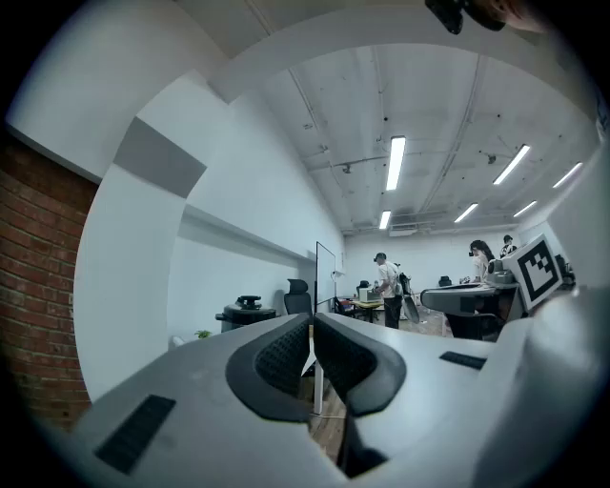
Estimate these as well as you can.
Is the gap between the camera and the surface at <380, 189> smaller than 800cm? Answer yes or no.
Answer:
Yes
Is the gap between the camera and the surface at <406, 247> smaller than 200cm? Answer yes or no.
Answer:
No
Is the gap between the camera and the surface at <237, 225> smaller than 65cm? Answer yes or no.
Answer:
No
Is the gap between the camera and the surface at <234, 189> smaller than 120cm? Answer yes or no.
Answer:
Yes
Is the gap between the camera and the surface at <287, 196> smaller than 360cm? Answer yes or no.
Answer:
Yes
